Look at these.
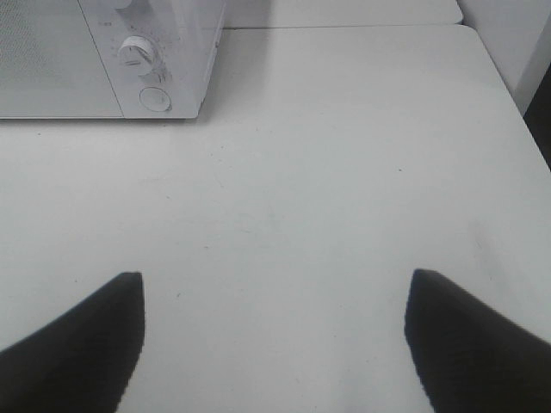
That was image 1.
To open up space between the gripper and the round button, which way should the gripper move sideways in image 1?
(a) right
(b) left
(a)
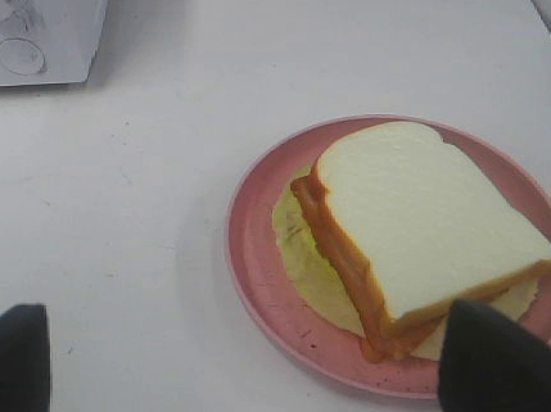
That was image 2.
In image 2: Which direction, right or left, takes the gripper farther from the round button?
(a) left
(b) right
(b)
